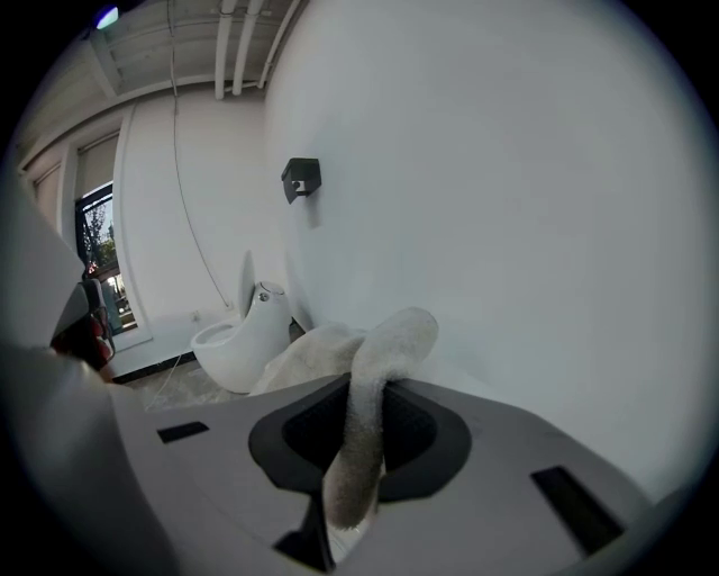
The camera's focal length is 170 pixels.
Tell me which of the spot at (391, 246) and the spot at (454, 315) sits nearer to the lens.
The spot at (454, 315).
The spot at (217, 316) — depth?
55.7 in.
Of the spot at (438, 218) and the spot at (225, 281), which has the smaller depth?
The spot at (438, 218).
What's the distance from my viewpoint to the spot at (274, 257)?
65.3 in.
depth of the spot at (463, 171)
9.4 in.
